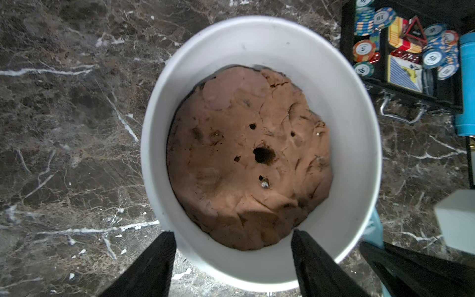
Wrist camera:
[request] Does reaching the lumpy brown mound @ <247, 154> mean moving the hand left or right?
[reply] Right
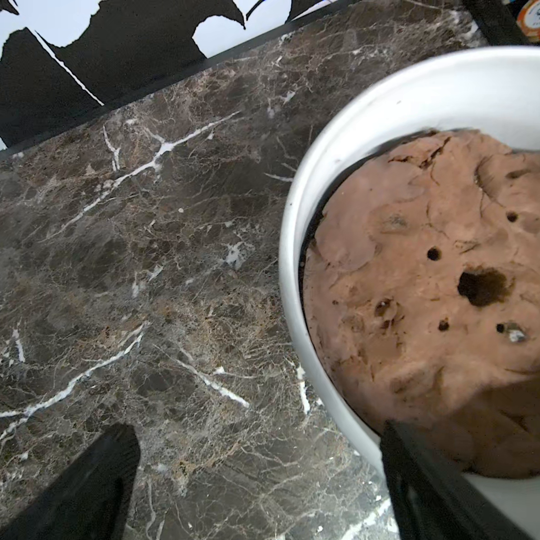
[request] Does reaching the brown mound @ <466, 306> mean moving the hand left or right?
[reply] Right
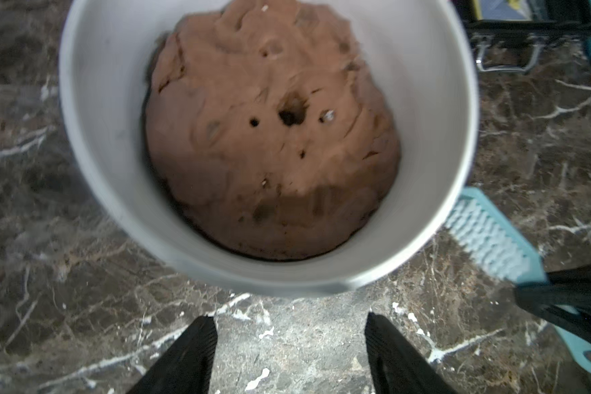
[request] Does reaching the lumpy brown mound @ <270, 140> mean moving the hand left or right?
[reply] Left
